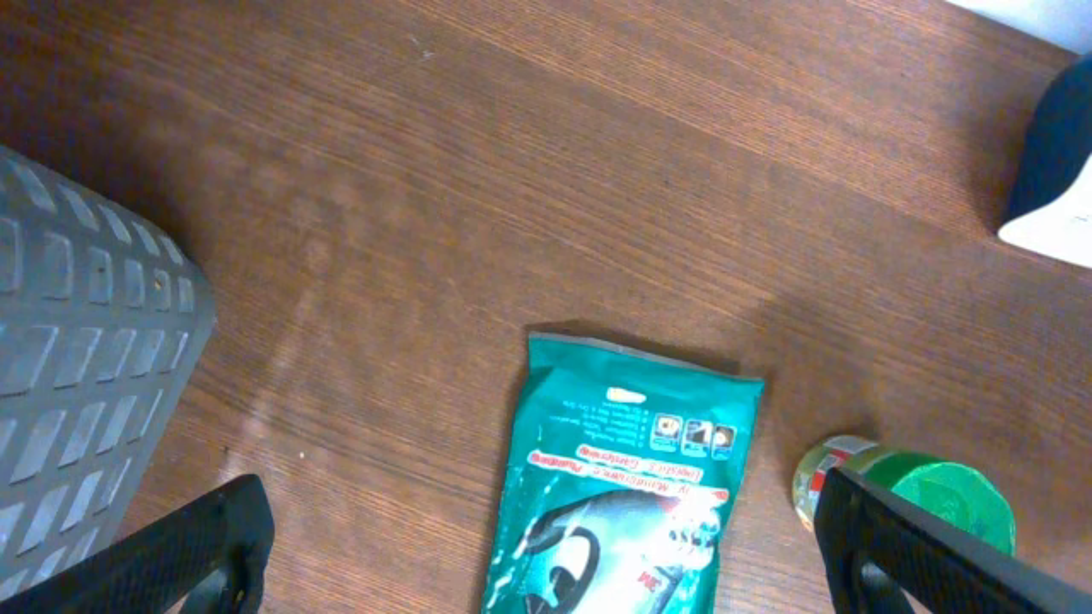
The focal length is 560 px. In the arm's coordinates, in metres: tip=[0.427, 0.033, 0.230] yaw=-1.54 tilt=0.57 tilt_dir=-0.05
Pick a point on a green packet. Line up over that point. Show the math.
Green packet: at (635, 420)
Spot straight below the gripper: (526, 408)
Gap right in the picture ≈ 0.062 m
Gap up in the picture ≈ -0.005 m
Picture right, in the arm's axes = (cos(yaw), sin(yaw)) = (cos(-1.54), sin(-1.54)) = (0.031, -1.000)
Picture up, in the arm's axes = (-sin(yaw), cos(yaw)) = (1.000, 0.031)
Move = gap right * picture right + gap up * picture up = 0.062 * (0.031, -1.000) + (-0.005) * (1.000, 0.031) = (-0.003, -0.062) m
New position = tip + move = (0.427, 0.033) + (-0.003, -0.062) = (0.424, -0.029) m
Length of the move = sqrt((-0.003)^2 + (-0.062)^2) = 0.062 m
Already lined up (within 0.02 m)? 0.062 >= 0.02, so no
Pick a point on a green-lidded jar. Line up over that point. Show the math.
Green-lidded jar: at (946, 486)
Spot straight below the gripper: (526, 408)
Gap right in the picture ≈ 0.196 m
Gap up in the picture ≈ -0.030 m
Picture right, in the arm's axes = (cos(yaw), sin(yaw)) = (cos(-1.54), sin(-1.54)) = (0.031, -1.000)
Picture up, in the arm's axes = (-sin(yaw), cos(yaw)) = (1.000, 0.031)
Move = gap right * picture right + gap up * picture up = 0.196 * (0.031, -1.000) + (-0.030) * (1.000, 0.031) = (-0.024, -0.197) m
New position = tip + move = (0.427, 0.033) + (-0.024, -0.197) = (0.403, -0.164) m
Length of the move = sqrt((-0.024)^2 + (-0.197)^2) = 0.198 m
Already lined up (within 0.02 m)? 0.198 >= 0.02, so no
